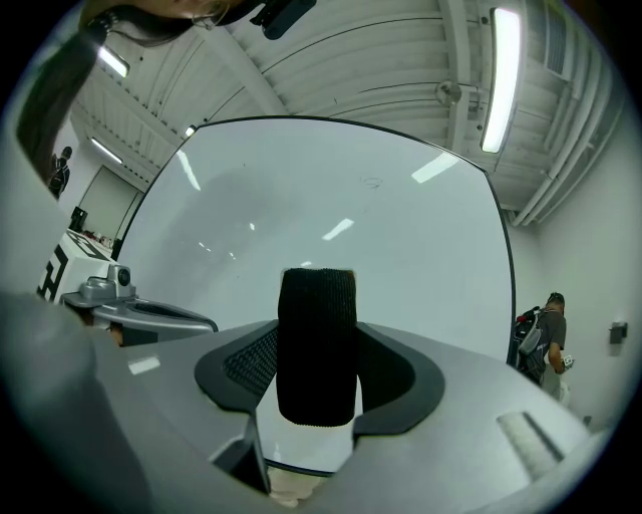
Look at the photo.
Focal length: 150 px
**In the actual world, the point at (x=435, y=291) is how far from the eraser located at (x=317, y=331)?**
25.9 cm

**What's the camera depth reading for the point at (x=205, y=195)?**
29.7 cm

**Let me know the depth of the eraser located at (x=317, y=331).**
8.5 cm

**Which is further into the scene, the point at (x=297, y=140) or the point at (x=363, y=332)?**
the point at (x=297, y=140)

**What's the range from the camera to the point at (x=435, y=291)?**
23.4 cm

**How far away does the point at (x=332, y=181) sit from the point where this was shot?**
30.0 cm

